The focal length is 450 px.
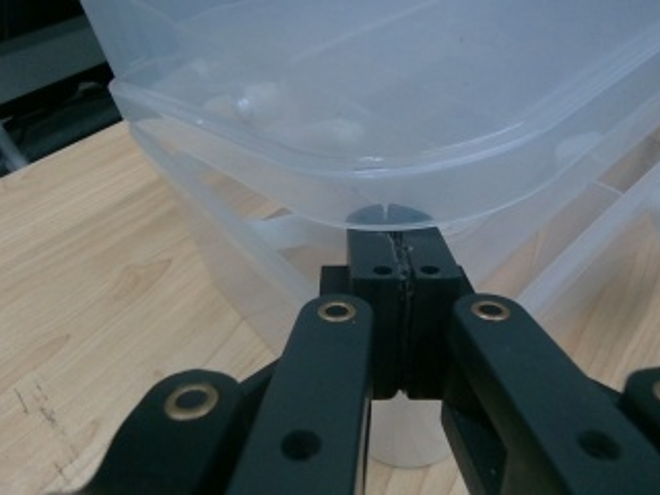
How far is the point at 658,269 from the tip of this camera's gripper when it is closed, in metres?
0.21

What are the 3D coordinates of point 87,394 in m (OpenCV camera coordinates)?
(-0.116, 0.071, 0.219)

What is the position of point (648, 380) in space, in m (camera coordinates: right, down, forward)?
(0.042, 0.018, 0.057)

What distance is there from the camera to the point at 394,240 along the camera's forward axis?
0.10 metres

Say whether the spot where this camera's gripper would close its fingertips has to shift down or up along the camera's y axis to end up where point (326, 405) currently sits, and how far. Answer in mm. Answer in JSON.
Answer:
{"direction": "down", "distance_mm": 18}

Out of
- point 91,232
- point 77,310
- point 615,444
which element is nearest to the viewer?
point 615,444

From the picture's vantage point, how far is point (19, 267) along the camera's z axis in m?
0.28

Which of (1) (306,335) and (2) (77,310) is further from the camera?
(2) (77,310)

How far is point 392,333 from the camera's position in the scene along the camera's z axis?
8.6cm

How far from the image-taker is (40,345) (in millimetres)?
242

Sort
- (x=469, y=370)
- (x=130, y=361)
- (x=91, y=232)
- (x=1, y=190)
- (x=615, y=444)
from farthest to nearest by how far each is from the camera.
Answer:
1. (x=1, y=190)
2. (x=91, y=232)
3. (x=130, y=361)
4. (x=469, y=370)
5. (x=615, y=444)

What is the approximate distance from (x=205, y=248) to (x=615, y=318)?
0.22 metres

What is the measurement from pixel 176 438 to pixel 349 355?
0.082 ft

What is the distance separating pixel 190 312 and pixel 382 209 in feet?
0.58

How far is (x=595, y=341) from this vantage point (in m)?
0.21

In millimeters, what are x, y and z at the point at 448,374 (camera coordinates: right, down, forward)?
(22, 23, 81)

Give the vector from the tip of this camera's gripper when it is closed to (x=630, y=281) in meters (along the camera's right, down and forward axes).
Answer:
(0.149, 0.017, 0.124)

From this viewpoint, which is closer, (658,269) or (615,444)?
(615,444)

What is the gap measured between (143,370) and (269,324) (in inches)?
2.66

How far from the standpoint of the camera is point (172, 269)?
0.892ft

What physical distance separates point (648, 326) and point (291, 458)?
23.3cm

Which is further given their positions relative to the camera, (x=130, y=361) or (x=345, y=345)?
(x=130, y=361)

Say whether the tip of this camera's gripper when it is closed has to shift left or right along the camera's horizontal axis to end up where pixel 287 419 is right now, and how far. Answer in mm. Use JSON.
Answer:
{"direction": "left", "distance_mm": 21}

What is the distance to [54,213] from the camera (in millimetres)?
319

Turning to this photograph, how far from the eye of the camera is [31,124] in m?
1.77

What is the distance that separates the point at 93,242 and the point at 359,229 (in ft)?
0.81

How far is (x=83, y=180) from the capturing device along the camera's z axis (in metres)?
0.34
